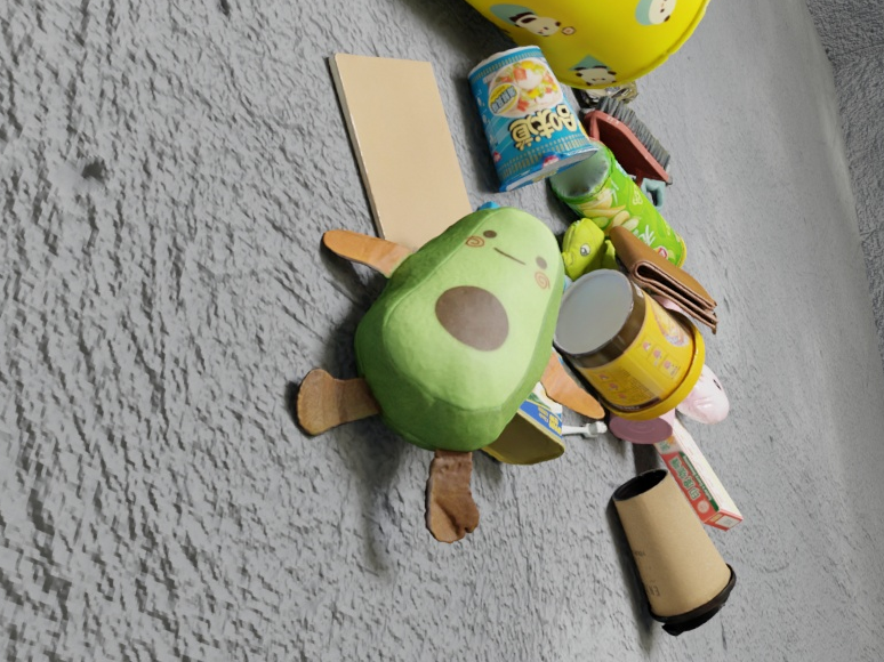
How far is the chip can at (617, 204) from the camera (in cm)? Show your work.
Edges: (588, 157), (683, 267)
Actual size across the view ≈ 15.7 cm
Size in the image = √((683 − 588)² + (267 − 157)²) = 145 px
Focal length ≈ 1050 px
Distance = focal length × actual size / size in the image = 1050 × 15.7 / 145 = 113.7 cm
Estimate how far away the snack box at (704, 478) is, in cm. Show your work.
Edges: (663, 416), (734, 526)
Actual size across the view ≈ 13.8 cm
Size in the image = √((734 − 663)² + (526 − 416)²) = 131 px
Distance = focal length × actual size / size in the image = 1050 × 13.8 / 131 = 110.6 cm
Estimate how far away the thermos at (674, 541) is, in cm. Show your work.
Edges: (621, 484), (710, 619)
Actual size across the view ≈ 15.7 cm
Size in the image = √((710 − 621)² + (619 − 484)²) = 162 px
Distance = focal length × actual size / size in the image = 1050 × 15.7 / 162 = 101.8 cm
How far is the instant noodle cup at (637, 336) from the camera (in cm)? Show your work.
Edges: (561, 301), (690, 392)
Actual size across the view ≈ 15.1 cm
Size in the image = √((690 − 561)² + (392 − 301)²) = 158 px
Distance = focal length × actual size / size in the image = 1050 × 15.1 / 158 = 100.3 cm
